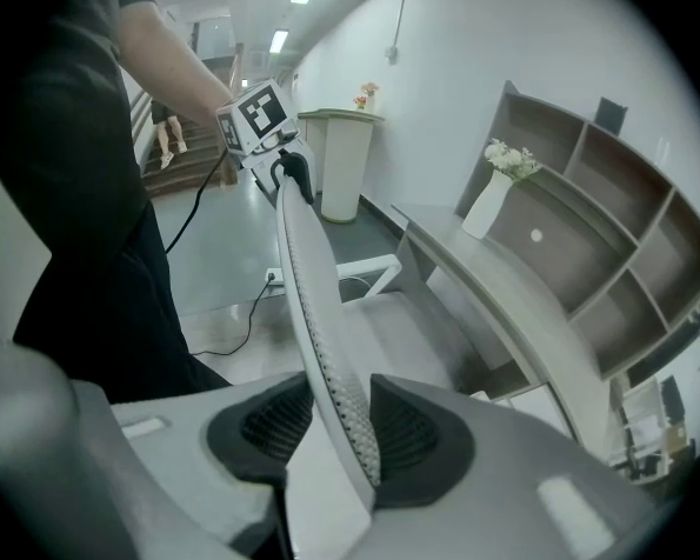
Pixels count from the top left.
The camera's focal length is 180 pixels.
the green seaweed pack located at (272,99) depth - Not in frame
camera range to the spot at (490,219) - 52 centimetres
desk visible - Yes
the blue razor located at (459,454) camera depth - Can't see any blue razor
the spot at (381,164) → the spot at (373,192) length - 25 centimetres
